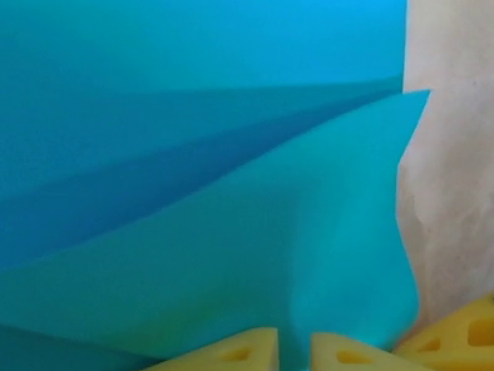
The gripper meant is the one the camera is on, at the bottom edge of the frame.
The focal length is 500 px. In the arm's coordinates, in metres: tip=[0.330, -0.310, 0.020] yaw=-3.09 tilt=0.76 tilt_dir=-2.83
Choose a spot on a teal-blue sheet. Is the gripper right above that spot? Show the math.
Teal-blue sheet: pixel (156, 118)
Spot straight below the gripper: (289, 348)
Error right in the image ≈ -0.024 m
Error up in the image ≈ 0.047 m
Image right, in the arm's axes = (cos(yaw), sin(yaw)) = (cos(-3.09), sin(-3.09)) = (-0.999, -0.052)
Image up, in the arm's axes = (-sin(yaw), cos(yaw)) = (0.052, -0.999)
Move = error right * image right + error up * image up = -0.024 * (-0.999, -0.052) + 0.047 * (0.052, -0.999) = (0.026, -0.046) m
Goal = tip + move = (0.330, -0.310) + (0.026, -0.046) = (0.356, -0.356) m
Length of the move = sqrt(0.026^2 + (-0.046)^2) = 0.053 m
Lined up (within 0.02 m)? 0.053 >= 0.02, so no
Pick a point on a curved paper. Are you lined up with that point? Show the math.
Curved paper: pixel (287, 245)
Spot straight below the gripper: (289, 348)
Error right in the image ≈ -0.001 m
Error up in the image ≈ 0.022 m
Image right, in the arm's axes = (cos(yaw), sin(yaw)) = (cos(-3.09), sin(-3.09)) = (-0.999, -0.052)
Image up, in the arm's axes = (-sin(yaw), cos(yaw)) = (0.052, -0.999)
Move = error right * image right + error up * image up = -0.001 * (-0.999, -0.052) + 0.022 * (0.052, -0.999) = (0.002, -0.022) m
Goal = tip + move = (0.330, -0.310) + (0.002, -0.022) = (0.332, -0.332) m
Length of the move = sqrt(0.002^2 + (-0.022)^2) = 0.022 m
Lined up (within 0.02 m)? 0.022 >= 0.02, so no
